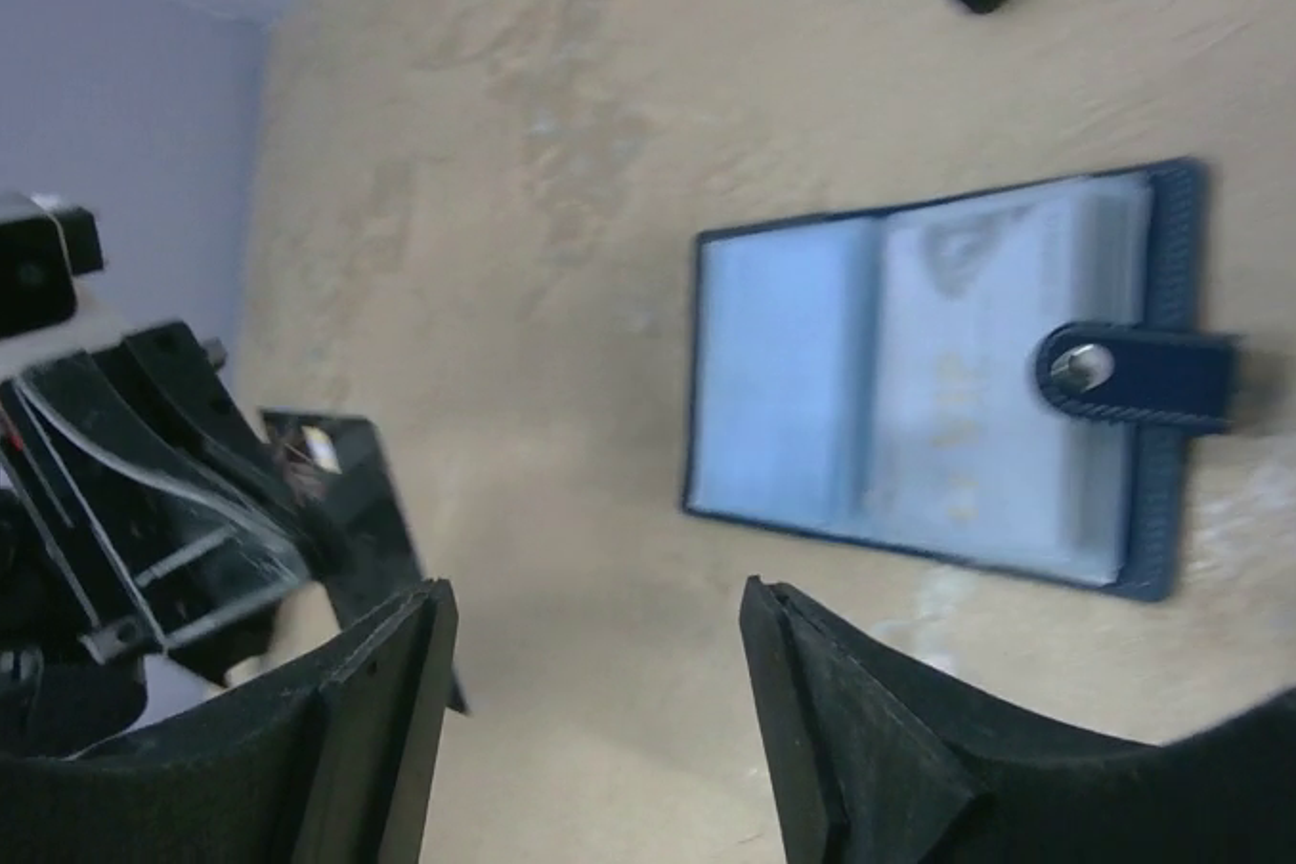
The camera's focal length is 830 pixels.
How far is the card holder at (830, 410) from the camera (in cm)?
24.9
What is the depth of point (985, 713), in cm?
8.0
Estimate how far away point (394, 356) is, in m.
0.53
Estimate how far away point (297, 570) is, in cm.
23.1
